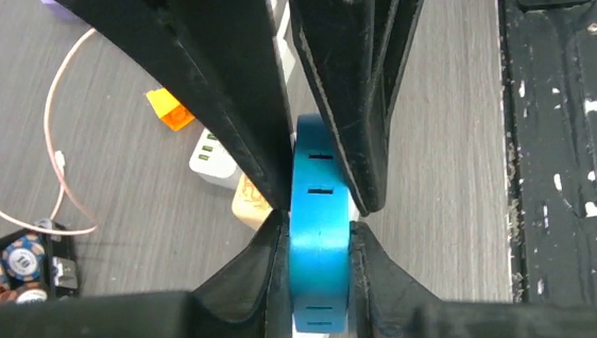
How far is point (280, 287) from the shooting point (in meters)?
0.088

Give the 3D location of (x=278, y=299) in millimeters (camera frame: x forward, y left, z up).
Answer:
(81, 3, -23)

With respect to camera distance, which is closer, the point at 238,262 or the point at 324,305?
the point at 238,262

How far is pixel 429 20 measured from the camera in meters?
0.470

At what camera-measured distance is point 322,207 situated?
12.6 cm

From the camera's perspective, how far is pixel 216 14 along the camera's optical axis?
11.8 cm

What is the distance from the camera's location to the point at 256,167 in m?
0.135

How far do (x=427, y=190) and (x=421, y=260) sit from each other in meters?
0.063

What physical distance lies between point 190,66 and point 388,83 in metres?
0.058

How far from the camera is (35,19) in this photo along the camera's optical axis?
64.8 centimetres

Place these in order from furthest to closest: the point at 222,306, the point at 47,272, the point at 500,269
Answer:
the point at 47,272
the point at 500,269
the point at 222,306

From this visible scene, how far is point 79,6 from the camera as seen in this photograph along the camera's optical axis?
10.0cm

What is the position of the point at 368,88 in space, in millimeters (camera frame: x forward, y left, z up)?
(108, -17, 19)

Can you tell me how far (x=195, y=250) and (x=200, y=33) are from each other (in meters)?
0.358

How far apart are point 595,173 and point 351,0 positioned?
361 millimetres

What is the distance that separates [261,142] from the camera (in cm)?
13.3

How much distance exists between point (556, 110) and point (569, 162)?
5.1cm

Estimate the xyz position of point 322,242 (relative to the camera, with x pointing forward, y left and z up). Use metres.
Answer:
(0.120, -0.007, -0.019)

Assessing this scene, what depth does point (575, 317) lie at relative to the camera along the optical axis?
0.105 ft

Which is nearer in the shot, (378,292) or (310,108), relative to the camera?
(378,292)

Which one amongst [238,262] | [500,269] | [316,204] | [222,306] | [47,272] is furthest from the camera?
[47,272]

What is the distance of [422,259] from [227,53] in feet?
1.001

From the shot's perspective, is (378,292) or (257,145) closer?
(378,292)
